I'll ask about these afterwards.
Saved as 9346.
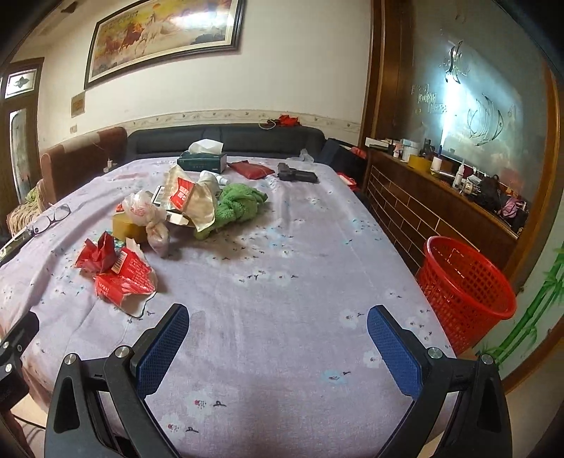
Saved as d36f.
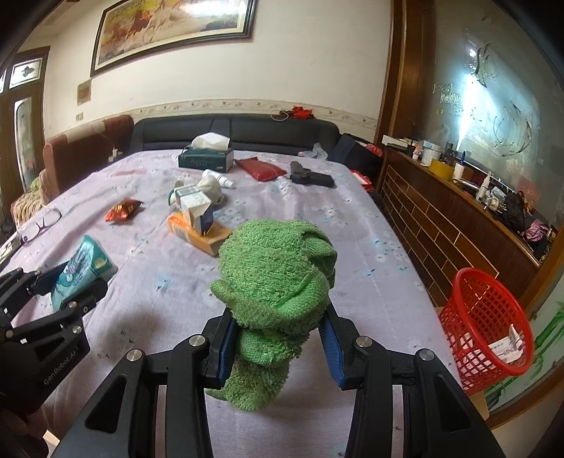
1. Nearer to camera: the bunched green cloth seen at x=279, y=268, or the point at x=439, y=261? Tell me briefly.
Should be the bunched green cloth seen at x=279, y=268.
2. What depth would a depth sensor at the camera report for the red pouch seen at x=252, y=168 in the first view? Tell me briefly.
Roughly 611 millimeters.
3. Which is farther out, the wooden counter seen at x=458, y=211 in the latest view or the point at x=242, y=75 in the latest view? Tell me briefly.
The point at x=242, y=75 in the latest view is further away.
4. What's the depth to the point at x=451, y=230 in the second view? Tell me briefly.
Maybe 561 millimeters.
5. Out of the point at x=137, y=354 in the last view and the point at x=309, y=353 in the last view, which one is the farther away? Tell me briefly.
The point at x=309, y=353 in the last view is the more distant one.
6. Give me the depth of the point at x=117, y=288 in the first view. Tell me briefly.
That's 182 millimeters.
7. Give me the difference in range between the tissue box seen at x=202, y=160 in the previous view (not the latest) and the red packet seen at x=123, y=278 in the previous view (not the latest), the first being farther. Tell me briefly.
Around 367 millimeters deeper.
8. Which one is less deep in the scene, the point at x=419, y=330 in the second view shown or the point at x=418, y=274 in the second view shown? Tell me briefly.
Should be the point at x=419, y=330 in the second view shown.
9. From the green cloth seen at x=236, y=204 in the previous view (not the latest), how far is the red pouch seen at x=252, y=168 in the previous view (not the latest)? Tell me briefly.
Straight line: 320 millimeters.
